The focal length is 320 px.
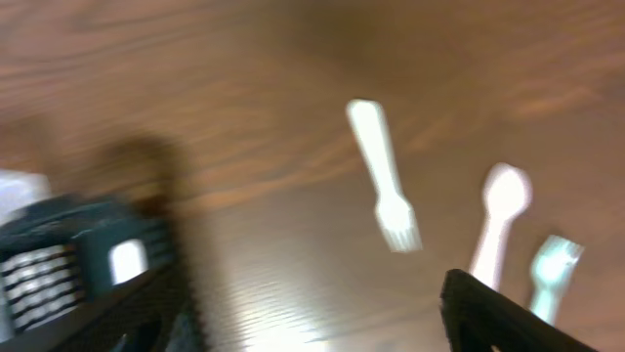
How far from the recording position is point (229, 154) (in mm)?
341

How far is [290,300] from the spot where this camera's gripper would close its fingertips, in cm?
25.7

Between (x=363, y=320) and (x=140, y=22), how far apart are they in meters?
0.40

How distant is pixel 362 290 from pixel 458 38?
28.5 centimetres

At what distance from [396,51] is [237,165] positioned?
0.688 feet

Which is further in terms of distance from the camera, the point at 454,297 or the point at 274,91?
the point at 274,91

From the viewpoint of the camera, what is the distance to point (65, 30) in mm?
354

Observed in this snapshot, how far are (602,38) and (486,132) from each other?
155 millimetres

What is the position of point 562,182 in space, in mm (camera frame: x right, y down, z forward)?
(261, 8, 325)

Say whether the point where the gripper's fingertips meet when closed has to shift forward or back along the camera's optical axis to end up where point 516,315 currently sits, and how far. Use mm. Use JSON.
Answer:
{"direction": "back", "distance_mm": 28}

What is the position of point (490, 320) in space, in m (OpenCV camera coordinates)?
(0.041, 0.033, 0.071)

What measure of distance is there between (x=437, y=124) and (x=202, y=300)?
0.31 metres

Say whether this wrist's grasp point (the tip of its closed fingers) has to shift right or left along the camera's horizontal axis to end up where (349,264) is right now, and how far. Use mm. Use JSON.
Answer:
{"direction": "right", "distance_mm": 41}

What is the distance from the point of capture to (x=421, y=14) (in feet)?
1.11

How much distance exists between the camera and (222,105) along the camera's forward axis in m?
0.34

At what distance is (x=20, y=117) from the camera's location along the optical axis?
35.3 centimetres

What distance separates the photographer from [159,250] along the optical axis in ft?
1.09

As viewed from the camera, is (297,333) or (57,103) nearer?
(297,333)

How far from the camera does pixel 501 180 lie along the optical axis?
0.33 metres

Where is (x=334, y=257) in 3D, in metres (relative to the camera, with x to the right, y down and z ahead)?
(0.026, 0.087, 0.332)

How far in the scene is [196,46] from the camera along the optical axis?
1.139 ft

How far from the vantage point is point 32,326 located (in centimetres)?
27.6

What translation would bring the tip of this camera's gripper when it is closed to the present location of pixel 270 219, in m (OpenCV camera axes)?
(-0.041, 0.013, 0.242)

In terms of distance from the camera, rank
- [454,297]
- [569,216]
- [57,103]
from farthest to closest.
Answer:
[57,103] → [569,216] → [454,297]

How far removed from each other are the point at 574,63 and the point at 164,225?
18.39 inches

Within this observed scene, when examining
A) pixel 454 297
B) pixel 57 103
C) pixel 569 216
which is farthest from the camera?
pixel 57 103
